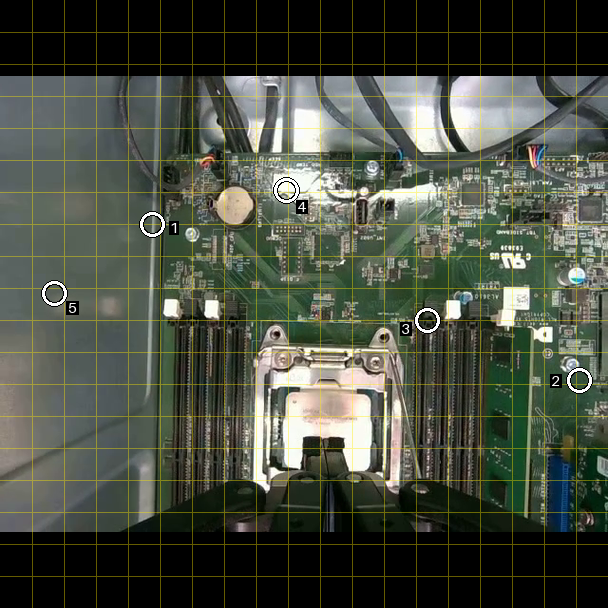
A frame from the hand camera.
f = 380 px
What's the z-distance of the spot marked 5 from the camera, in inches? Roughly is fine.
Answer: 5 inches
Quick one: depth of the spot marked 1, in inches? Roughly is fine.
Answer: 8 inches
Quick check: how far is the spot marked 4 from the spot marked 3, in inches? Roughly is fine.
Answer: 4 inches
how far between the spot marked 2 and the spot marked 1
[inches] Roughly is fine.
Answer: 9 inches
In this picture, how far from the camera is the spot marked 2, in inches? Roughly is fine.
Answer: 7 inches
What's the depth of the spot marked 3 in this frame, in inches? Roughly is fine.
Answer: 7 inches
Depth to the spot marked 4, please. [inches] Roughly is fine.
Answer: 8 inches
